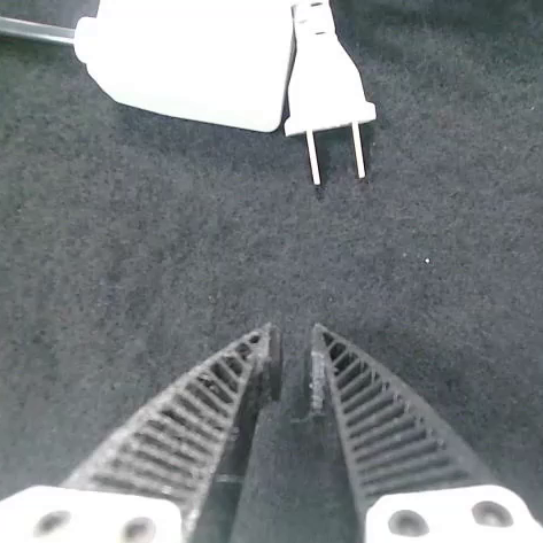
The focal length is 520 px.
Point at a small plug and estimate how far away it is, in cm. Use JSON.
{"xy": [328, 97], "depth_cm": 13.7}
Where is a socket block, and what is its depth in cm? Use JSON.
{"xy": [186, 52], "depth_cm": 13.2}
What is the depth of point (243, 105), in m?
0.14
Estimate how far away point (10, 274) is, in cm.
14.3
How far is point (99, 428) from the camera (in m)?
0.14
